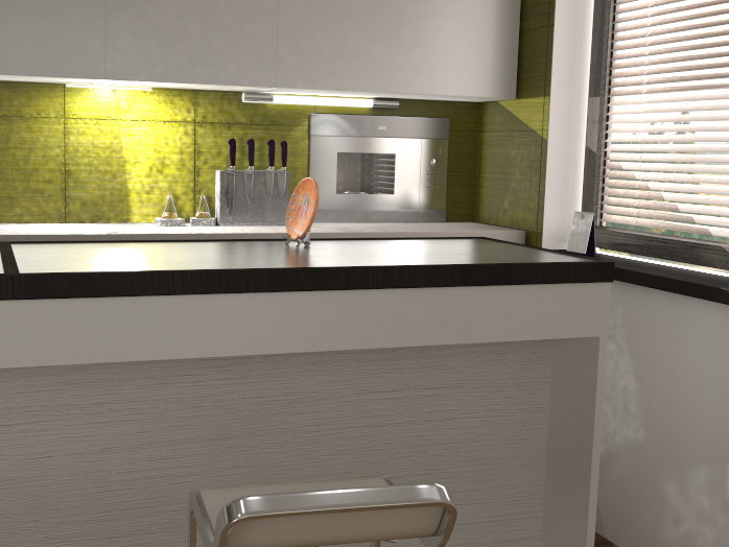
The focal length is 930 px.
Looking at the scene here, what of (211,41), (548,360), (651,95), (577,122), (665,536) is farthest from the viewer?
(651,95)

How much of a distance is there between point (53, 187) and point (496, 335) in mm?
2055

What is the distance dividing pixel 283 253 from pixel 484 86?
5.84 ft

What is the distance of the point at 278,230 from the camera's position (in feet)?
11.8

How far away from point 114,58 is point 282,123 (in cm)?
84

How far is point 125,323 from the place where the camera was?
195 cm

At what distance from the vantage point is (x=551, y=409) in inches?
104

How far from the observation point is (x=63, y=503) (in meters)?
2.15

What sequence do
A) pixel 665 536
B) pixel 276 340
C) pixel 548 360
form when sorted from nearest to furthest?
pixel 276 340
pixel 548 360
pixel 665 536

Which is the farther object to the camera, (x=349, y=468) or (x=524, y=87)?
(x=524, y=87)

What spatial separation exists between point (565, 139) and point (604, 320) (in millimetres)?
1531

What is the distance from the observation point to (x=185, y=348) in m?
2.01

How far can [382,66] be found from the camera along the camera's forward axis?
145 inches

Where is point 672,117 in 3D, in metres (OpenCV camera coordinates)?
(1.10, -0.56, 3.40)

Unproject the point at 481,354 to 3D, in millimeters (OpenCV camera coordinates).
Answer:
(318, 220, 2545)

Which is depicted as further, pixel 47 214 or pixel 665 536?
pixel 47 214

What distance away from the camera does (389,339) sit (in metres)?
2.20

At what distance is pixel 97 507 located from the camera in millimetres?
2188

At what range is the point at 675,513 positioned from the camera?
3148mm

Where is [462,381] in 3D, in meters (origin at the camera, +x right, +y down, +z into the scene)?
(0.26, 0.29, 2.53)

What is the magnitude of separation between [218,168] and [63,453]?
1894 mm

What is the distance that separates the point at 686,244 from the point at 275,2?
1.73 metres

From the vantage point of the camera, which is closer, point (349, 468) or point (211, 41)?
point (349, 468)
